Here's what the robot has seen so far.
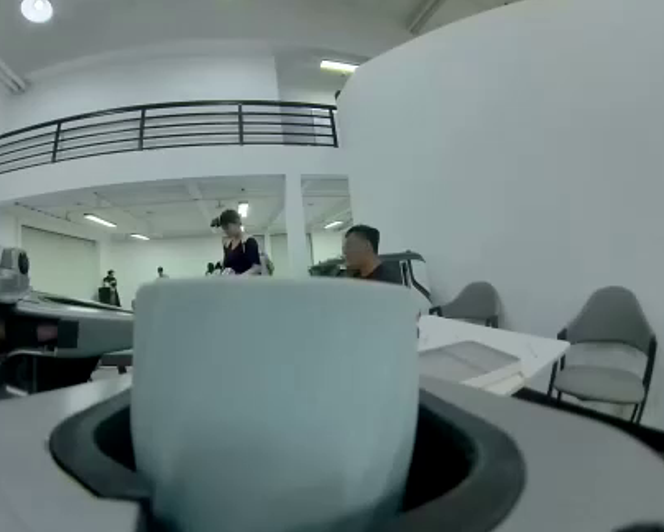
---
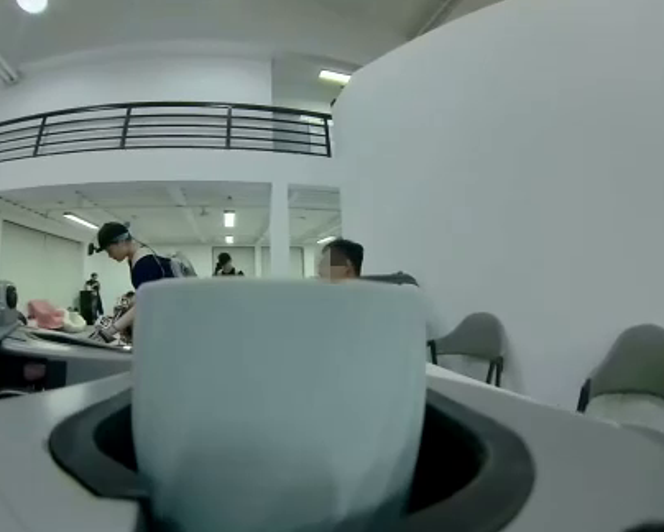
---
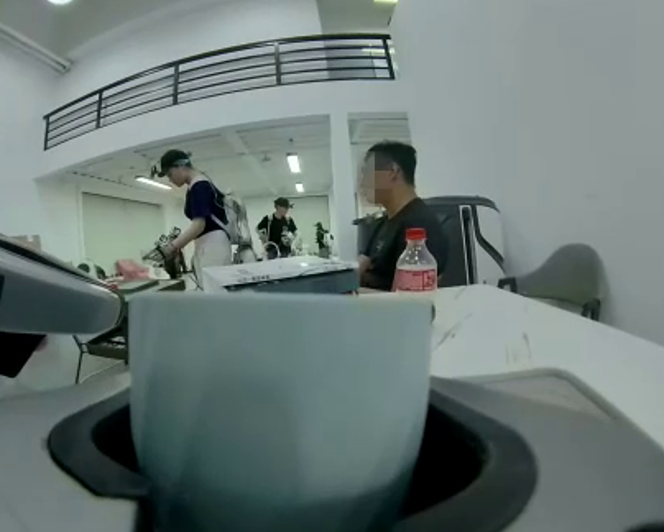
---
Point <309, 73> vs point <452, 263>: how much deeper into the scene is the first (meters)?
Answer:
1.51 metres
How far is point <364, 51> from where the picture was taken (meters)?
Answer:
2.89 metres
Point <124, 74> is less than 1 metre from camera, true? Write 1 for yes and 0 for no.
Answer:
0
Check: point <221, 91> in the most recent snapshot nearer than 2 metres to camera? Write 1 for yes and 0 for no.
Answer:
0
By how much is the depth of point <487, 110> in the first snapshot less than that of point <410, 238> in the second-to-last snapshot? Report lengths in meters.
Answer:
0.65 metres
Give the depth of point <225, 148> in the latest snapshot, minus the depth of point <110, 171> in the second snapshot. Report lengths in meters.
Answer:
1.43 metres
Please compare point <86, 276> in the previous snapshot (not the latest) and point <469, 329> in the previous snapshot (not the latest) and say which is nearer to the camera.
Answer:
point <469, 329> in the previous snapshot (not the latest)
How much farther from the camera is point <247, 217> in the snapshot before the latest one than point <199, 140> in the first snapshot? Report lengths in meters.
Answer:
1.95 metres
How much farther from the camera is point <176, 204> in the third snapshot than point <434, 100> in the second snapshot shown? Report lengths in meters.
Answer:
4.60 metres
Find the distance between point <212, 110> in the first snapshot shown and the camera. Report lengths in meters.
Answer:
3.16 metres
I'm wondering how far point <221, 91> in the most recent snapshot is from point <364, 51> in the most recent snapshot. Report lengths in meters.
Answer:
2.12 metres
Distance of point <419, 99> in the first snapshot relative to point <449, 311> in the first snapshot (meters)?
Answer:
1.94 metres
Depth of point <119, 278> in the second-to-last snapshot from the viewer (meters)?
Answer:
5.34 metres
